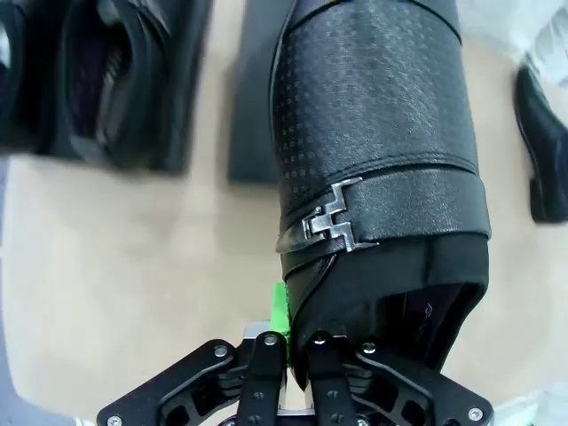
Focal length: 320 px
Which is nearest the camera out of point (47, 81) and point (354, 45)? point (354, 45)
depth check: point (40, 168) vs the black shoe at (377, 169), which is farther point (40, 168)
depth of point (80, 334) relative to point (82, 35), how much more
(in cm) 12.3 centimetres
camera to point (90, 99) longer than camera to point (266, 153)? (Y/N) N
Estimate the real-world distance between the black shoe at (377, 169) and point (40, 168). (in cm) 39.4 centimetres
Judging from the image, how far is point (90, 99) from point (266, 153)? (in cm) 16.1 centimetres
